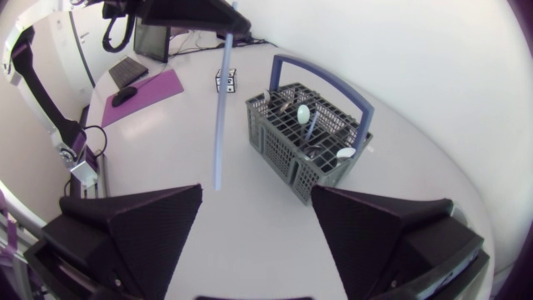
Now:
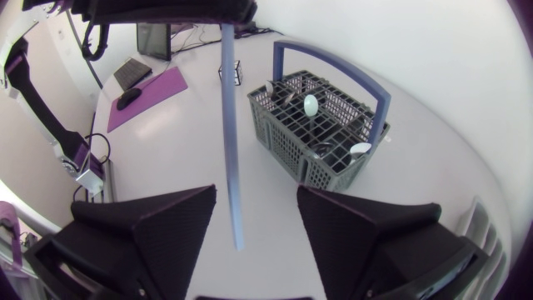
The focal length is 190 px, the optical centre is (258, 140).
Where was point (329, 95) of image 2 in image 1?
[319, 106]
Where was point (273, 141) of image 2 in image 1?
[266, 145]
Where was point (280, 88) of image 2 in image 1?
[275, 98]
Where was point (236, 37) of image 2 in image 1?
[233, 45]
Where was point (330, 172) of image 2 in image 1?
[319, 172]
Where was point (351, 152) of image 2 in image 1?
[338, 156]
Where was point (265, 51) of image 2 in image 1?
[260, 62]
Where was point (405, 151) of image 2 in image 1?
[386, 160]
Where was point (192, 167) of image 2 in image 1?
[187, 165]
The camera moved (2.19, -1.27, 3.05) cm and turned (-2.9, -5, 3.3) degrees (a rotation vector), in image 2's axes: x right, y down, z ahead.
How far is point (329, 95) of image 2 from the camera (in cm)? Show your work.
Match in image 1: (319, 106)
Lens distortion: small
With the camera's turn undone = (319, 106) rotated by (2.9, 5, -3.3) degrees = (336, 91)
Disparity in x = 336 - 329 = 7 px, too small to triangulate
Depth ≈ 32.7 cm
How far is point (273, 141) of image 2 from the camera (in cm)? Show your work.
Match in image 1: (266, 145)
Lens distortion: small
With the camera's turn undone = (266, 145) rotated by (2.9, 5, -3.3) degrees = (283, 134)
Disparity in x = 283 - 273 = 10 px
Pixels from centre = 283 - 258 = 25 px
Depth = (focal length * move right - pixels from centre * move ahead) / disparity = (190 * 2.19 - 25 * 3.05) / 10 = (416.1 - 76.25) / 10 = 339.85 / 10 = 34.0 cm
